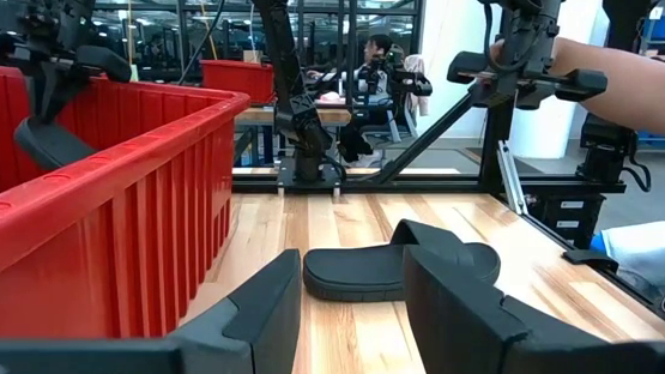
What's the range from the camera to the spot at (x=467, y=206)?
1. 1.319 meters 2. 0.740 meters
2
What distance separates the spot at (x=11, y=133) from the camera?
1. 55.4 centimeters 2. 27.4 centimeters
1
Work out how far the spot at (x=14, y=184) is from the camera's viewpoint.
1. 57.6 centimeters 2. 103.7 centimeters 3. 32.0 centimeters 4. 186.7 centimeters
1
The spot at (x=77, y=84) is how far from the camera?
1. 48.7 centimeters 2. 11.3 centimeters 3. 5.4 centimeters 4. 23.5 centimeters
1
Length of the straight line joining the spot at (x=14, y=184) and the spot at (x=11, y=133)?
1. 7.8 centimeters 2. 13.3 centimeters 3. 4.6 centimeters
1
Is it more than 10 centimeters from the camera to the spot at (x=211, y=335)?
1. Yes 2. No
2
